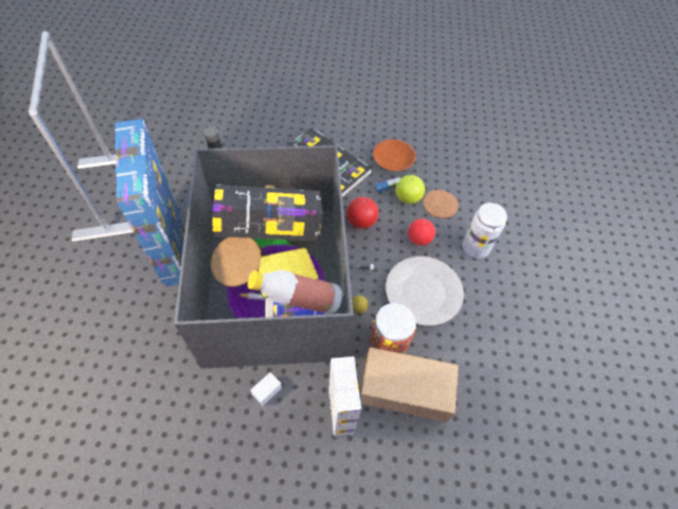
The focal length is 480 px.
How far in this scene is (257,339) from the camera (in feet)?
2.908

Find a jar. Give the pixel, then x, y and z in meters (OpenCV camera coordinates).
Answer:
(484, 230), at (0.321, -0.052, 1.066)

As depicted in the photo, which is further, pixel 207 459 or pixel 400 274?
pixel 400 274

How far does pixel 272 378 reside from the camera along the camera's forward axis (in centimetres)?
95.5

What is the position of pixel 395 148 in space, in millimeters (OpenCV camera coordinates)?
(156, -291, 1337)

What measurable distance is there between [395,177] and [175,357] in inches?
27.75

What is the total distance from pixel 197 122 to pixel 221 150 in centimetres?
41.3

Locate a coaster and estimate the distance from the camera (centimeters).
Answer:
(440, 204), 124.1 centimeters

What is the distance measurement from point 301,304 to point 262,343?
0.405 feet

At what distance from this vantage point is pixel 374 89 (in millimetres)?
1476

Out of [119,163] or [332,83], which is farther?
[332,83]

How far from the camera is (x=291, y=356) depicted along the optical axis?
3.185 ft

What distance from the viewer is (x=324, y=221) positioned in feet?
3.937

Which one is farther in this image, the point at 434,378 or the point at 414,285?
the point at 414,285

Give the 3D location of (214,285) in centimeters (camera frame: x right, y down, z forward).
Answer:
(-28.1, 7.0, 109.2)

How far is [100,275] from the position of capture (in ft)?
3.606

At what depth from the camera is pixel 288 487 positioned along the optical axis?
0.880 m

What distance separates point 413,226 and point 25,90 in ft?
3.933

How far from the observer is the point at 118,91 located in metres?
1.428

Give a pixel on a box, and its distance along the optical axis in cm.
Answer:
[344, 396], 79.1 cm
